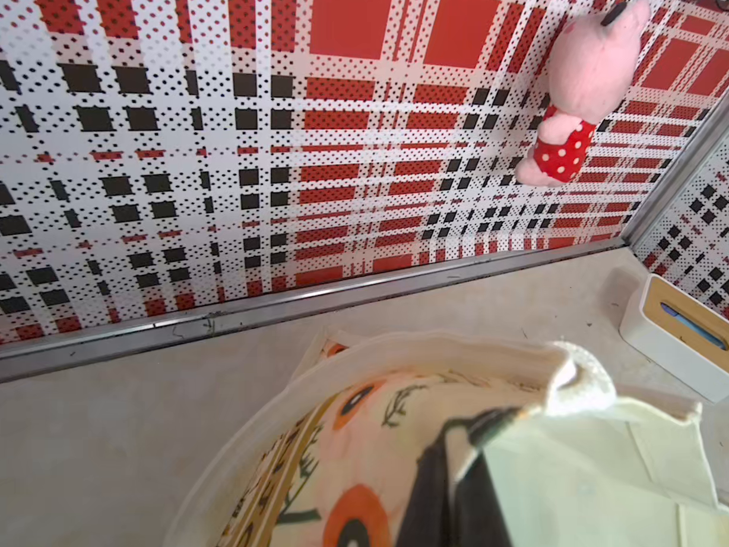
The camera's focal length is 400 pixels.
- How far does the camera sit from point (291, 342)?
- approx. 21 in
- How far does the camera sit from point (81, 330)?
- approx. 21 in
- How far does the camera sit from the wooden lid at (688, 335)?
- approx. 21 in
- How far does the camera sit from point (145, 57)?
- approx. 13 in
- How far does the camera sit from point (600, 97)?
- approx. 14 in
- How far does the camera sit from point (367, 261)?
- approx. 25 in
